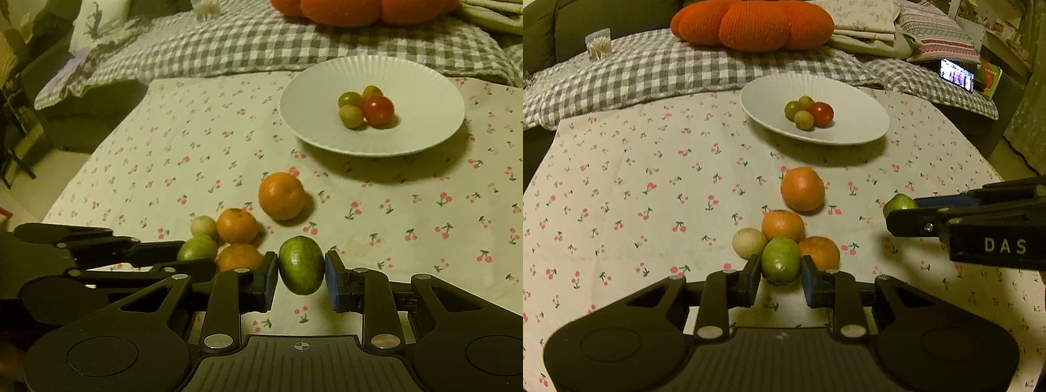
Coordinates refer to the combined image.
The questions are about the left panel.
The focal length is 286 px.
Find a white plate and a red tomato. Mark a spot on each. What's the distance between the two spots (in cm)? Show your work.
White plate: at (317, 125), depth: about 30.9 cm
Red tomato: at (377, 109), depth: about 30.1 cm
Difference in the image plane: about 6.9 cm
Depth difference = 30.9 - 30.1 = 0.8 cm
Total distance = sqrt(difference in the image plane^2 + depth difference^2) = sqrt(6.9^2 + 0.8^2) = 6.9 cm
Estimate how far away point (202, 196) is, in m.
0.296
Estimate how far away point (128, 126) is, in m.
0.439
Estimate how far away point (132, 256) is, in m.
0.173
